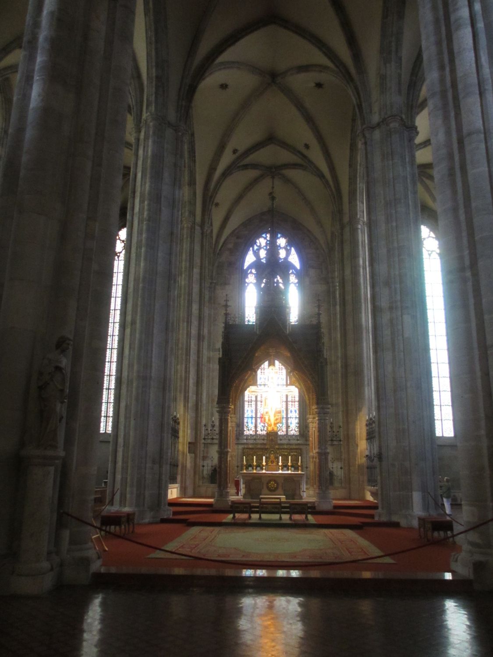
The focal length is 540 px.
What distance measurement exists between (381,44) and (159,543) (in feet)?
50.6

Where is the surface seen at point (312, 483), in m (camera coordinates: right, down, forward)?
(3.04, 7.17, 25.06)

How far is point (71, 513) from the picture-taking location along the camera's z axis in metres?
7.08

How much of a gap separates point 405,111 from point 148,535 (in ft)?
46.1

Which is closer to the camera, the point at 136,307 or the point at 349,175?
the point at 136,307

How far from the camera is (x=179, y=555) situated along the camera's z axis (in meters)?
8.84

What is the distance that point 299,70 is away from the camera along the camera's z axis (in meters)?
21.2

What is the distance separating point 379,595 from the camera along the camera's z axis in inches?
255

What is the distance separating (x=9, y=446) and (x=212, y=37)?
16.6 m

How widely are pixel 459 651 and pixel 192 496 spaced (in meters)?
19.0

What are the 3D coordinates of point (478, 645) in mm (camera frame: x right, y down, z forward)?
(2001, 2736, 4676)

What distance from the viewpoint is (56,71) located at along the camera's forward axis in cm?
759

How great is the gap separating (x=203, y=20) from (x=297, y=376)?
12.4m

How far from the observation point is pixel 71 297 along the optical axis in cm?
725

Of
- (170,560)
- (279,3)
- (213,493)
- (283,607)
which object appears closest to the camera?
(283,607)

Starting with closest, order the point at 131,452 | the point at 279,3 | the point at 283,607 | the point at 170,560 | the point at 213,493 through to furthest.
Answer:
the point at 283,607, the point at 170,560, the point at 131,452, the point at 279,3, the point at 213,493

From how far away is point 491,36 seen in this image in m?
8.82

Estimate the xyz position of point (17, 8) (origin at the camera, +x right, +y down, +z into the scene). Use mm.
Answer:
(-7165, -10041, 16969)

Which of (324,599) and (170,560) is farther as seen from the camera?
(170,560)

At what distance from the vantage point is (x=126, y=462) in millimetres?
13648

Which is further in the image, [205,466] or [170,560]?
[205,466]

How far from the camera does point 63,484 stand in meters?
7.00

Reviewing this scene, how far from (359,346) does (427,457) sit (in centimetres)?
972
